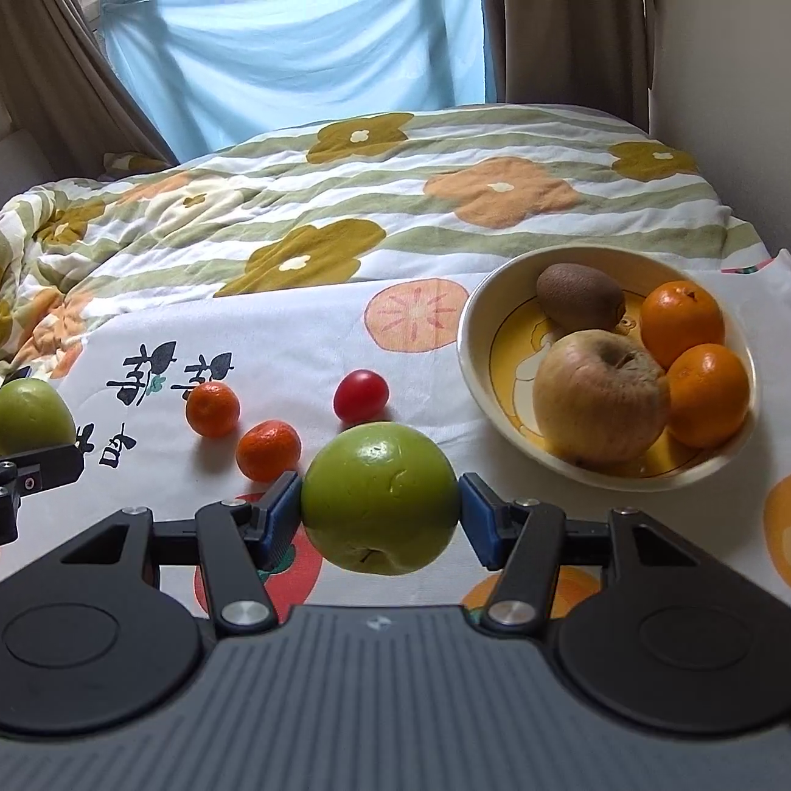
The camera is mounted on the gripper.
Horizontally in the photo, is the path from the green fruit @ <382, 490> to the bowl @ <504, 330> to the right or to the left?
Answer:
right
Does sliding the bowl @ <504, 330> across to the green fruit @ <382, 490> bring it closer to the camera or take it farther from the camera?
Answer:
closer
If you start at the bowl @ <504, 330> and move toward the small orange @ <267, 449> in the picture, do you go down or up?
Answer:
down
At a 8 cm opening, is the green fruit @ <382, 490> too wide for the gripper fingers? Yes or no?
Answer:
no
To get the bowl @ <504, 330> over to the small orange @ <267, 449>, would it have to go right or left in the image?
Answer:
left
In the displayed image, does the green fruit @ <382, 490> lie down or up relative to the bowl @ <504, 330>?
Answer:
down
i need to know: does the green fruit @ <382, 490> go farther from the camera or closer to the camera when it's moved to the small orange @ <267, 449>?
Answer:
farther
